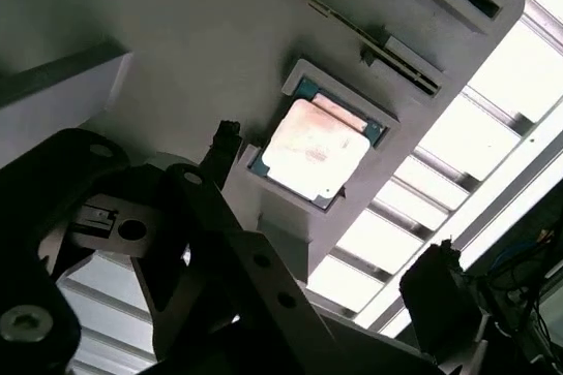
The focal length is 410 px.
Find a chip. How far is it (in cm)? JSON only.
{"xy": [310, 149], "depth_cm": 19.9}
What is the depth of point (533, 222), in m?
1.215
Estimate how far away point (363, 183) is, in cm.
22.4
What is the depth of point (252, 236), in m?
0.094
